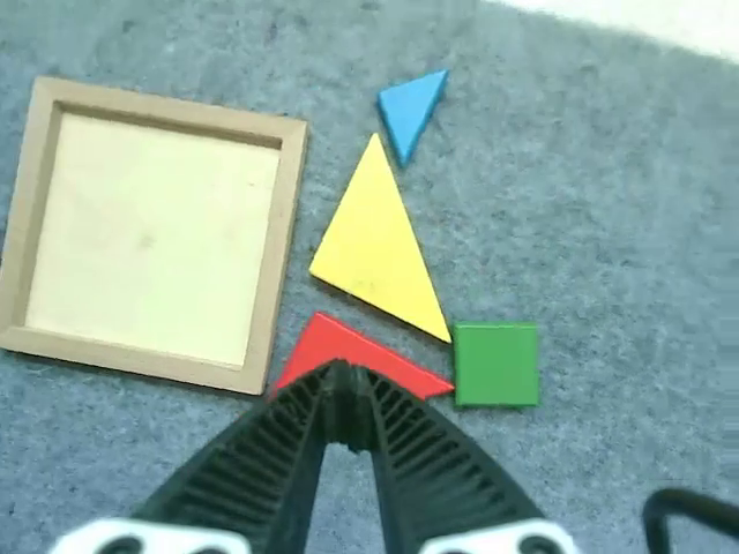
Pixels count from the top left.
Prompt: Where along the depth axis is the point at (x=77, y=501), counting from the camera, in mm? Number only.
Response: 227

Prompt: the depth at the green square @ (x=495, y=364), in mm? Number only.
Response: 216

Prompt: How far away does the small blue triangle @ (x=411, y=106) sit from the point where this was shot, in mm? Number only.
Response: 221

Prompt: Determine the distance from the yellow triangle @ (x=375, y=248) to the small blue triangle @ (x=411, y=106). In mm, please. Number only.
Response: 62

